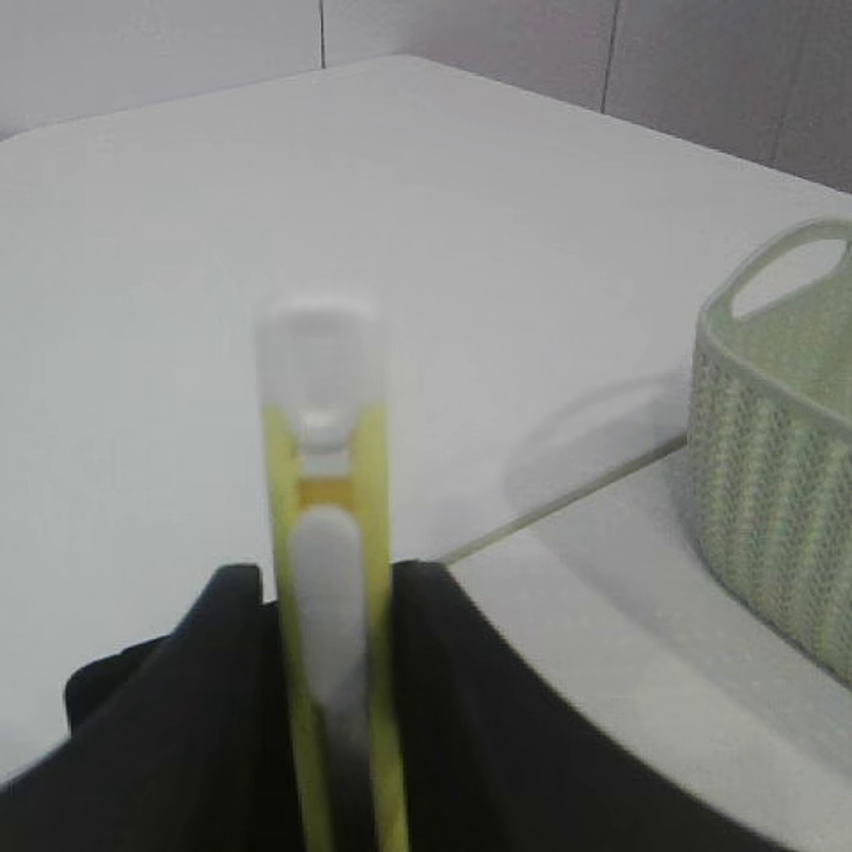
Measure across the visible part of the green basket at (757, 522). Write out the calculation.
True span ≈ 12.8 cm
Edges: (785, 235), (785, 634)
Span in pixels = 634 − 235 = 399 px
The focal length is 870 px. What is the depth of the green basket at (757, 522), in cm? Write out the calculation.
Distance = focal length × true span ÷ span in pixels = 870 × 12.8 ÷ 399 = 27.9 cm
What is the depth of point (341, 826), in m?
0.11
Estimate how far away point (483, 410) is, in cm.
38.7
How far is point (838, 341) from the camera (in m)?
0.33
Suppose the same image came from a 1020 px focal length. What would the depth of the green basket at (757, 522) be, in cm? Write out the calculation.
Distance = focal length × true span ÷ span in pixels = 1020 × 12.8 ÷ 399 = 32.7 cm
